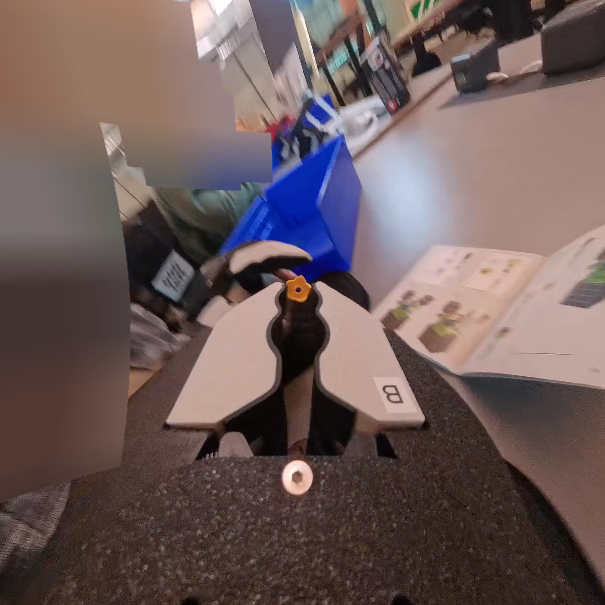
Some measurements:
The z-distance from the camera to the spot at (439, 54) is three hundred thirty-six centimetres.
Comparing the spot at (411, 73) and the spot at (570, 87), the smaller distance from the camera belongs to the spot at (570, 87).
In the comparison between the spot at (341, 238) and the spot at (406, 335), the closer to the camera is the spot at (406, 335).
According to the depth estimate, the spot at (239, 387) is seven centimetres from the camera.
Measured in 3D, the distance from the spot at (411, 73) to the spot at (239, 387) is three hundred sixty-six centimetres.
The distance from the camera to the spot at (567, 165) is twenty-four centimetres.
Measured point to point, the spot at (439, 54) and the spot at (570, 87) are four hundred fifty-two centimetres apart.
